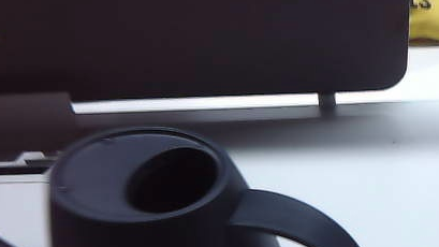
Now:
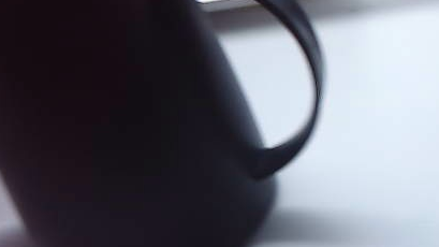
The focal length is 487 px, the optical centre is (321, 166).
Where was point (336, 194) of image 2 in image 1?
out of view
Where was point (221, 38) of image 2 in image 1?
[268, 156]
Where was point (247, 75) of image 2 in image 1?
hidden
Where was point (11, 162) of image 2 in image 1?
out of view
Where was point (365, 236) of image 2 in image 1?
out of view
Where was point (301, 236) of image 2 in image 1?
out of view
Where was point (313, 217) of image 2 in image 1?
out of view
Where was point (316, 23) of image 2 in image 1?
[358, 151]
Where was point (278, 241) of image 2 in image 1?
out of view
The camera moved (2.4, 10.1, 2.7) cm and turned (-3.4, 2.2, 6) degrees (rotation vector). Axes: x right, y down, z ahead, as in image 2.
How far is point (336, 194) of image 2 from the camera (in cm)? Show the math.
Same point in image 1: out of view, so can't triangulate
Depth by eye ≈ 30.5 cm
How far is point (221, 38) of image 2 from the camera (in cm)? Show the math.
Same point in image 1: (268, 156)
Lens distortion: small
Without the rotation = (268, 156) rotated by (3.4, -2.2, -6) degrees = (247, 134)
Disparity in y = 134 − 38 = 96 px
Pixels from centre = 134 − 166 = -32 px
Depth = (focal length × move down − pixels from centre × move ahead) / disparity = (487 × 10.1 − (-32) × 2.7) / 96 = (4918.7 − (-86.4)) / 96 = 5005.1 / 96 = 52.1 cm
